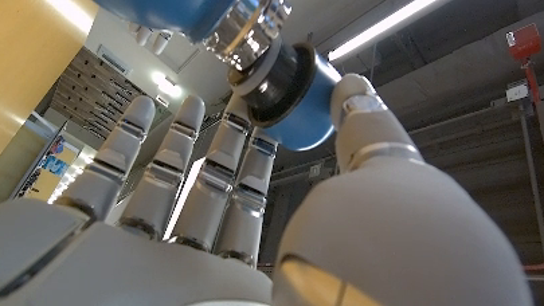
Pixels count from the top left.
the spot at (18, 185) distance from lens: 2.8 m
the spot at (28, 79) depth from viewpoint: 0.8 m
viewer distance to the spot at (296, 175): 3.3 m
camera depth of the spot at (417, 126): 3.3 m
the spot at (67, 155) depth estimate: 3.5 m
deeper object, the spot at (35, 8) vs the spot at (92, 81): the spot at (92, 81)
